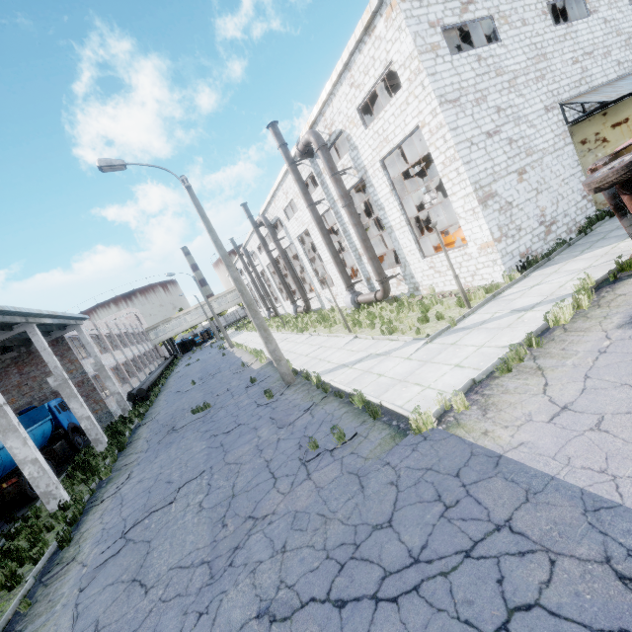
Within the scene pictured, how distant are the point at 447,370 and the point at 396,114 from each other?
10.9 meters

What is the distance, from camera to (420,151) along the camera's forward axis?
114 feet

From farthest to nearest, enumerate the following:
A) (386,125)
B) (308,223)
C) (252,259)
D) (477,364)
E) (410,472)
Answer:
(252,259), (308,223), (386,125), (477,364), (410,472)

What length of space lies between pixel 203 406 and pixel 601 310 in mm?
15131

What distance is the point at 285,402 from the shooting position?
11148 mm

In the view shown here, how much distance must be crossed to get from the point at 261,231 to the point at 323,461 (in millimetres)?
31754

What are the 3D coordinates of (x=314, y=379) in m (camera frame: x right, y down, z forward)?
(-0.05, 2.28, 11.32)

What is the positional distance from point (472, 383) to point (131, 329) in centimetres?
5193

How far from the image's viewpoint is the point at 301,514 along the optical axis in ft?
18.1

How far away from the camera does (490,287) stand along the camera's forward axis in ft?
38.7

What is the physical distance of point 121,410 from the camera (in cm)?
2386

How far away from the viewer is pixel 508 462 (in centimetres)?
455

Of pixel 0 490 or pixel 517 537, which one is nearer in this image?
pixel 517 537

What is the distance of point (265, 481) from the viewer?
704cm

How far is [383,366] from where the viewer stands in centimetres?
1002

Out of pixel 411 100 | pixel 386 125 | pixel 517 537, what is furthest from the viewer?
pixel 386 125

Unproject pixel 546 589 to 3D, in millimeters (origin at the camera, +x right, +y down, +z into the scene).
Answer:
(2206, 2612, 3023)

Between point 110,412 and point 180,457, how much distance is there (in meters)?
17.5

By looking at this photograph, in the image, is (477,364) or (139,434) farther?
(139,434)

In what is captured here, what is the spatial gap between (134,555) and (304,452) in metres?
4.11

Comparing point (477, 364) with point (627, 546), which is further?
point (477, 364)

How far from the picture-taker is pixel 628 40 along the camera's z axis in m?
15.5

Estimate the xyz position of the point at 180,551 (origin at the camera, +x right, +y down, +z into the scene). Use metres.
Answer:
(-2.64, 4.57, 6.13)
